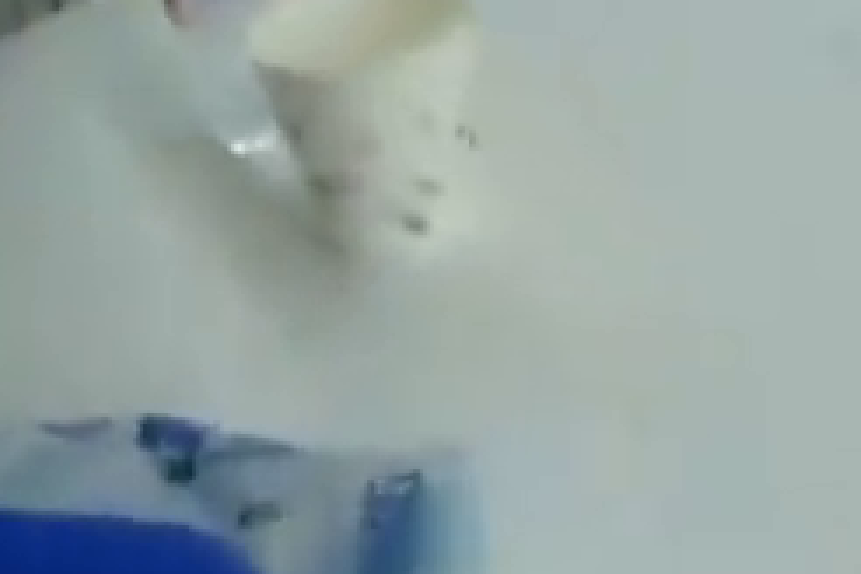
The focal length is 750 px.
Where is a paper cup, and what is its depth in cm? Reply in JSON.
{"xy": [351, 99], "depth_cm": 19.3}
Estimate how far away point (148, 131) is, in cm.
35.0
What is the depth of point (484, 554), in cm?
17.0
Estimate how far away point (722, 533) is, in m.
0.16
